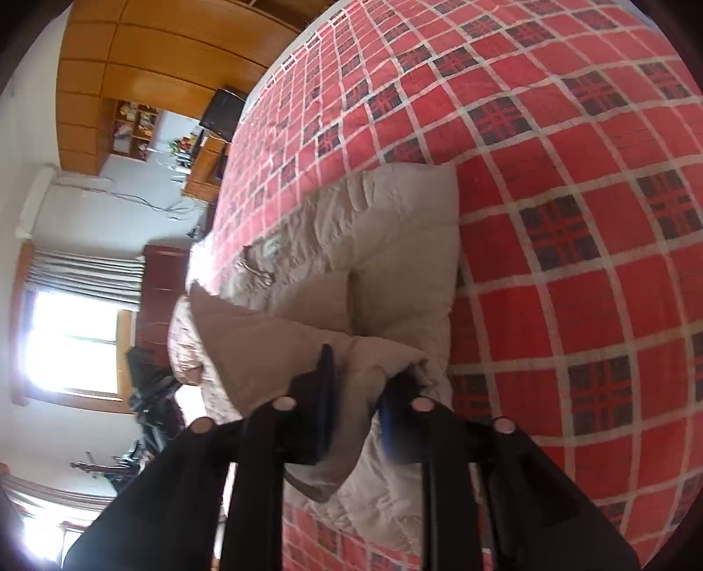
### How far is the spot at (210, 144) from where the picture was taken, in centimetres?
~206.8 cm

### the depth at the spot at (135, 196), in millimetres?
~2333 mm

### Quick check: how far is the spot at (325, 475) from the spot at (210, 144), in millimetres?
~2811 mm

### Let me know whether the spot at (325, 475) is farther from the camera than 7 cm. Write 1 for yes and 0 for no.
1

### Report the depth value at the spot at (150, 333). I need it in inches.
~85.7 in

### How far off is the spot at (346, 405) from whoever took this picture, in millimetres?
~105 mm

